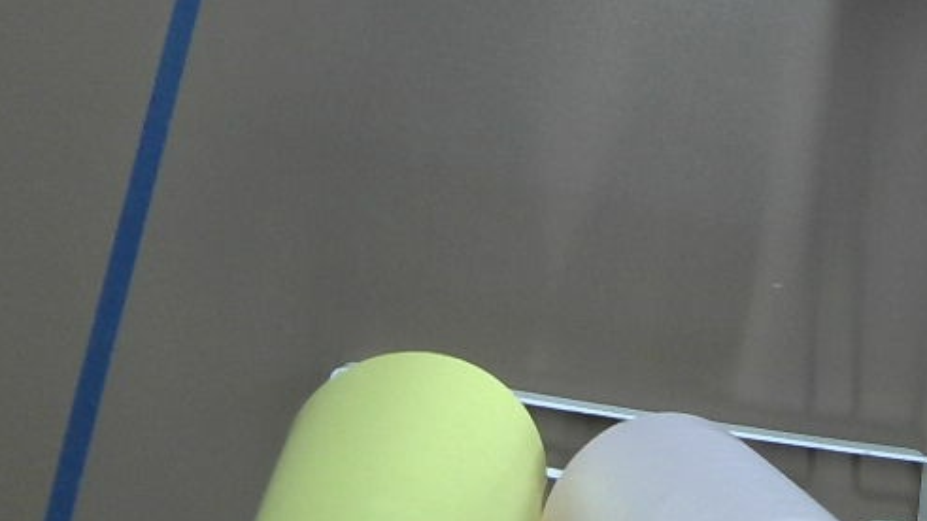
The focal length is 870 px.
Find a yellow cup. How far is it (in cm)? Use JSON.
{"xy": [408, 478], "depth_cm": 19.2}
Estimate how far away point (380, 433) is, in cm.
20.9
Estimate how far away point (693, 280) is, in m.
0.341
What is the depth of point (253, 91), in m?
0.343
